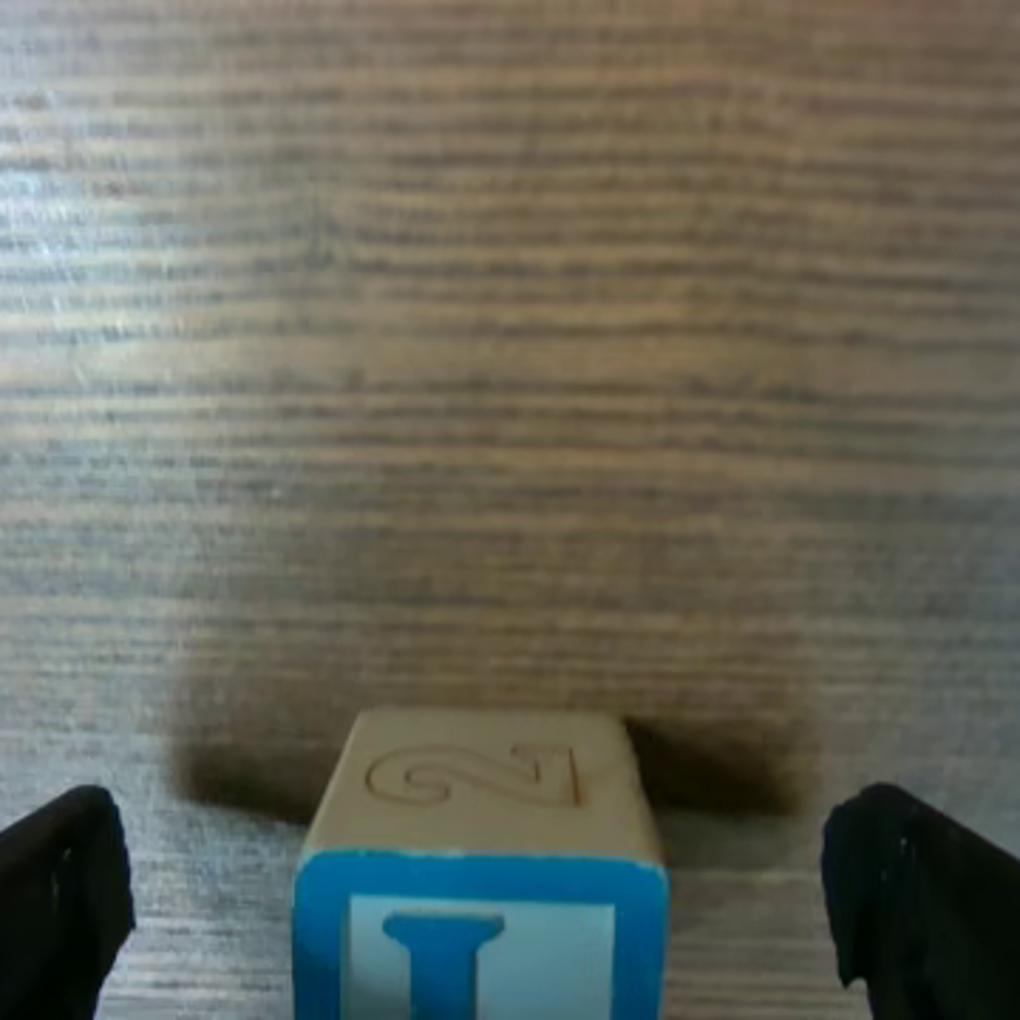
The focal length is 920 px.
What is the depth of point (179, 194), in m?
0.10
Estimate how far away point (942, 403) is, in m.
0.10
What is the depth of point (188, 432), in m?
0.10
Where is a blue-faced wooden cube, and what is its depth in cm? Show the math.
Location: (480, 879)
Edges: (301, 864), (661, 864)
Apparent size = 661 − 301 = 360 px
Physical size ≈ 2.9 cm
Distance from the camera = focal length × physical size / apparent size = 920 × 2.9 / 360 = 7.4 cm
